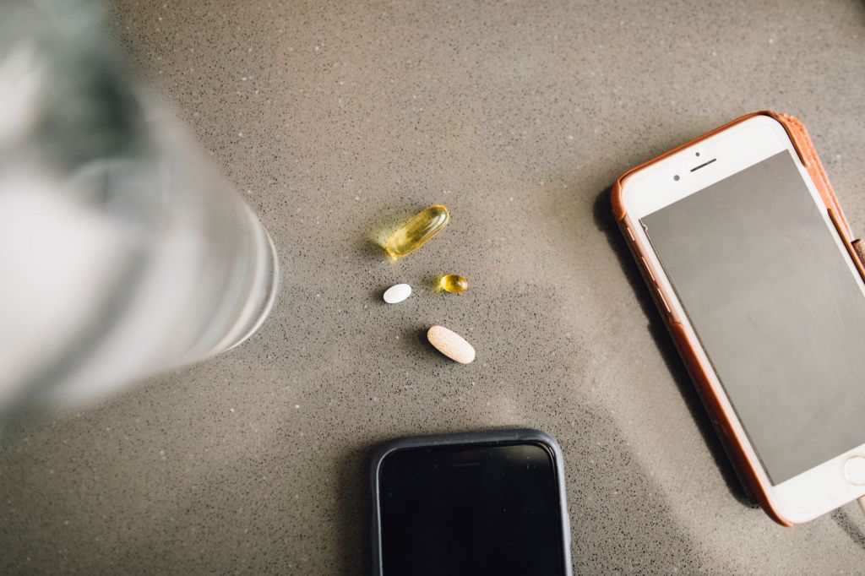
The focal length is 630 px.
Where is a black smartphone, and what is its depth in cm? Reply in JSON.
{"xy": [470, 506], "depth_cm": 23.1}
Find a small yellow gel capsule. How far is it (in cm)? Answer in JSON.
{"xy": [417, 230], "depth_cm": 23.5}
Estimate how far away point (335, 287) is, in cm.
24.1
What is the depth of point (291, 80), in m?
0.25
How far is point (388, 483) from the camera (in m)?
0.23
